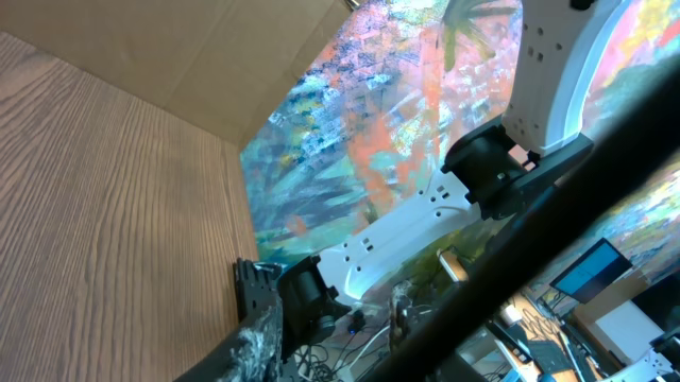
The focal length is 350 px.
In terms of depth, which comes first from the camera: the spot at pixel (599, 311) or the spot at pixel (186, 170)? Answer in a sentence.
The spot at pixel (186, 170) is in front.
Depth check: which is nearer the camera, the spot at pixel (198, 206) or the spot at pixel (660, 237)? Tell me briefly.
Closer: the spot at pixel (198, 206)
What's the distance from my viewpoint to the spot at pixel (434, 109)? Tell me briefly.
Close to 1.033m.
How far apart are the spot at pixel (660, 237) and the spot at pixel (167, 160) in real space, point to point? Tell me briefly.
About 2.832m.
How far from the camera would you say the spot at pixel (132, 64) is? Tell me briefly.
Around 0.677m.
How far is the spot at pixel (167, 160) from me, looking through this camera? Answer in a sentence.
It's 0.646m away.
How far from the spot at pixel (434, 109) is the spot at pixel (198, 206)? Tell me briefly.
Roughly 0.730m in a straight line.
